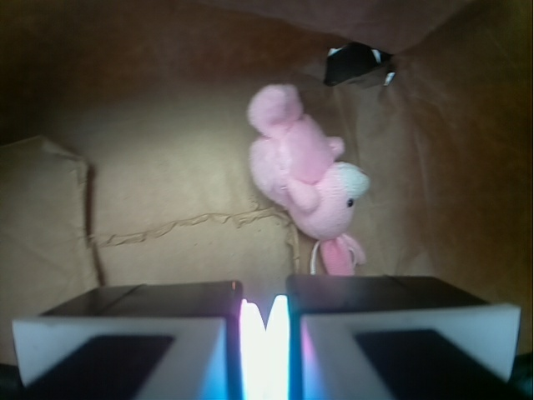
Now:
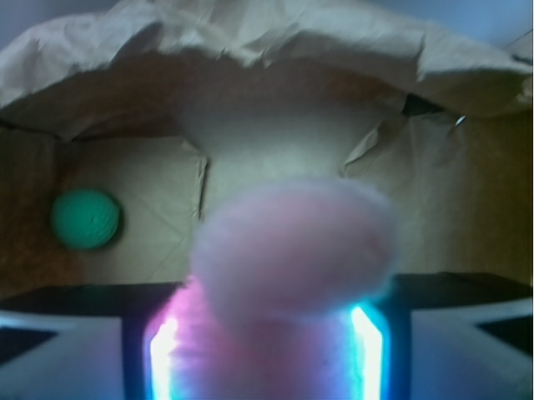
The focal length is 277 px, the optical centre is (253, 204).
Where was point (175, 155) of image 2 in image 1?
[44, 165]
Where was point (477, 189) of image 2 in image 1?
[424, 152]
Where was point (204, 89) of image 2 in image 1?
[71, 71]
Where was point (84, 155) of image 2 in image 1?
out of view
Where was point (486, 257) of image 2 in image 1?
[451, 228]
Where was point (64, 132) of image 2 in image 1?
out of view
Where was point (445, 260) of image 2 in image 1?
[403, 243]
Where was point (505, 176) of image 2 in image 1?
[457, 125]
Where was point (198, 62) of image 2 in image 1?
[50, 29]
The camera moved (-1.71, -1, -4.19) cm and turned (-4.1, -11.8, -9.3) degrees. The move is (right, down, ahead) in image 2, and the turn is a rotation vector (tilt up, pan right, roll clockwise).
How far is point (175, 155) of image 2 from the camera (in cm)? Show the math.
Same point in image 1: (44, 165)
Lens distortion: too large to triangulate
Depth by eye ≈ 19.0 cm
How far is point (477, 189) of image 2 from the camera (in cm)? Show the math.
Same point in image 1: (424, 152)
Lens distortion: too large to triangulate
Depth by eye ≈ 15.5 cm
